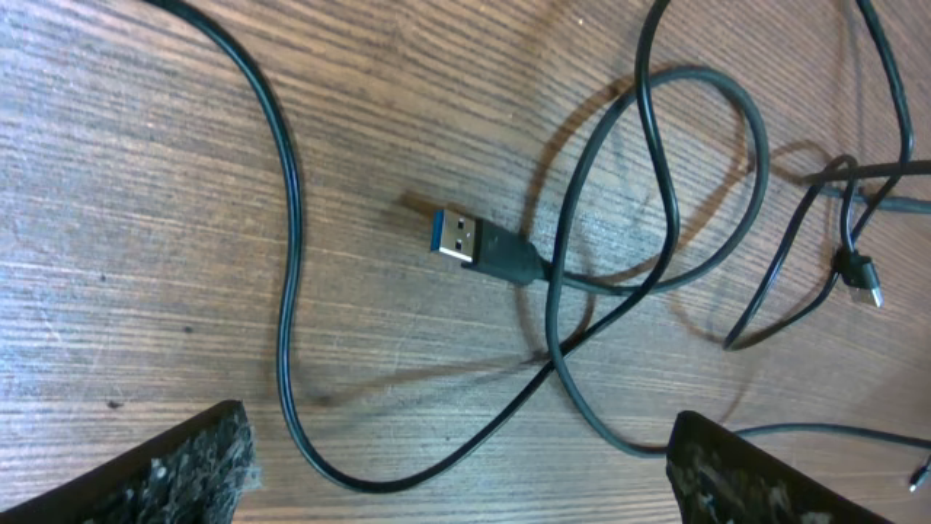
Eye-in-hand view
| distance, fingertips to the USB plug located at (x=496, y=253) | 0.06 m |
